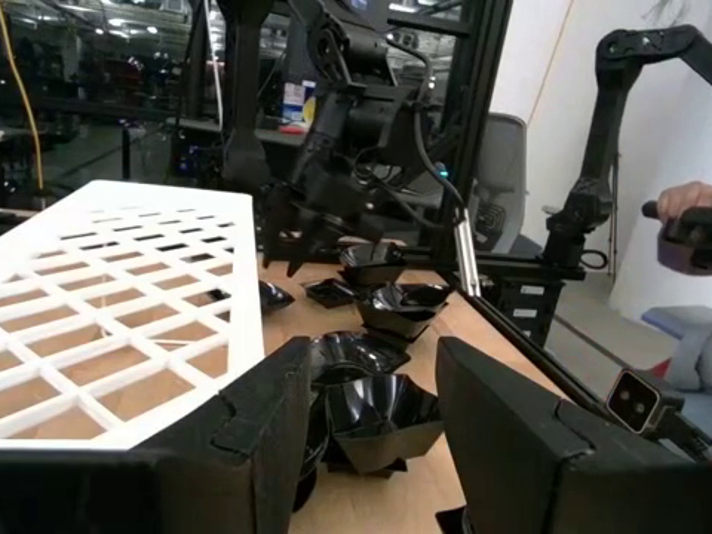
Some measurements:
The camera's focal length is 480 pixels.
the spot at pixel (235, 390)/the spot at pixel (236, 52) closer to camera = spot at pixel (235, 390)
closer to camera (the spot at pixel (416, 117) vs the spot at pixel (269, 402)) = spot at pixel (269, 402)
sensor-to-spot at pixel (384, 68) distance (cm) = 50.9
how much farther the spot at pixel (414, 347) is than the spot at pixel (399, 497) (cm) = 23.0
